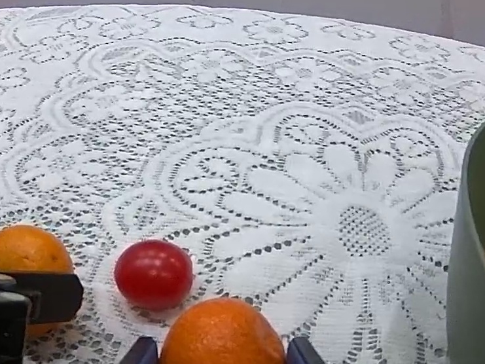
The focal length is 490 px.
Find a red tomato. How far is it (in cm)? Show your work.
Pixel: (152, 270)
Opposite edges: (114, 275), (192, 275)
Apparent size = 192 - 114 = 78 px
True size ≈ 3.3 cm
Depth = focal length × true size / apparent size = 490 × 3.3 / 78 = 20.7 cm
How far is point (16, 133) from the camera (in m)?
0.31
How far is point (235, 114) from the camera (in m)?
0.33
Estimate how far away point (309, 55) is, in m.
0.40
